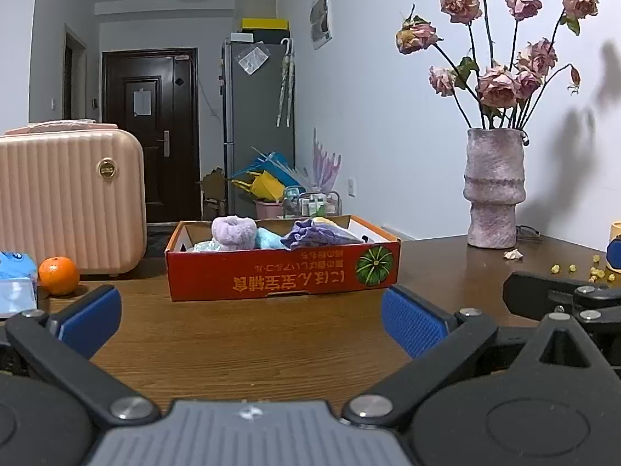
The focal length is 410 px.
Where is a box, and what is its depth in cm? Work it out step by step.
Location: (338, 268)
Edge pixels: (166, 262), (399, 253)
Span in the image = √((399 - 166)² + (262 - 253)²) = 233 px
Physical span ≈ 32.2 cm
Depth = focal length · physical span / span in the image = 410 · 32.2 / 233 = 56.7 cm
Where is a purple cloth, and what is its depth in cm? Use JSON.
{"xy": [308, 233], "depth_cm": 50.7}
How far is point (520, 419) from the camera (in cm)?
4.8
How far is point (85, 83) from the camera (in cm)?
399.8
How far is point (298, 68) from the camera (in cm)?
306.6
